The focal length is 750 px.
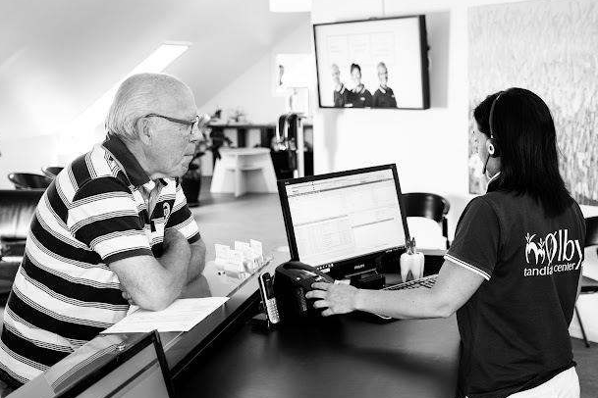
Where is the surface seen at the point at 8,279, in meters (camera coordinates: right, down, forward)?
(-2.09, 0.58, 5.42)

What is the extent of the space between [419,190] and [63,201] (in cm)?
417

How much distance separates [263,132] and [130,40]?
4113 millimetres

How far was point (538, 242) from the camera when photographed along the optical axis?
6.41ft

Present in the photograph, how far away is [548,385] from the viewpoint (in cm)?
201

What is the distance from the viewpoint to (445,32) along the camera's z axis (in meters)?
5.51

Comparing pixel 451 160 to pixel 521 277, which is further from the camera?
pixel 451 160

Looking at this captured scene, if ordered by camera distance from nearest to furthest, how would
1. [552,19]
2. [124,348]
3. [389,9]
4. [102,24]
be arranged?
[124,348], [552,19], [389,9], [102,24]

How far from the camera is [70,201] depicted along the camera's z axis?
1.95m

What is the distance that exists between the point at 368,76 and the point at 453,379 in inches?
167

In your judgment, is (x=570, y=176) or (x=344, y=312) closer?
(x=344, y=312)

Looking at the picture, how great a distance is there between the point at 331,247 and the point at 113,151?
96cm

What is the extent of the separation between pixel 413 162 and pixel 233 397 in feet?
13.9

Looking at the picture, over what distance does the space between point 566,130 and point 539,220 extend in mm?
3213

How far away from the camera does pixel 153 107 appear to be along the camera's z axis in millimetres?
2061

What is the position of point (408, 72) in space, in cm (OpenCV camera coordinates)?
(82, -95, 562)

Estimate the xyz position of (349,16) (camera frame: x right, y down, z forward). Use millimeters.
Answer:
(399, -1460, 6018)

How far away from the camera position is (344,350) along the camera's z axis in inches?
81.8

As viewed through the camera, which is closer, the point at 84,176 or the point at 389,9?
the point at 84,176

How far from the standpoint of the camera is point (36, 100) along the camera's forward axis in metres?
9.89

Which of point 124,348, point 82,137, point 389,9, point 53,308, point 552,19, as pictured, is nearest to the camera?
point 124,348

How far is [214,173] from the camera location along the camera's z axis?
1242 cm

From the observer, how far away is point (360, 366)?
1964 mm
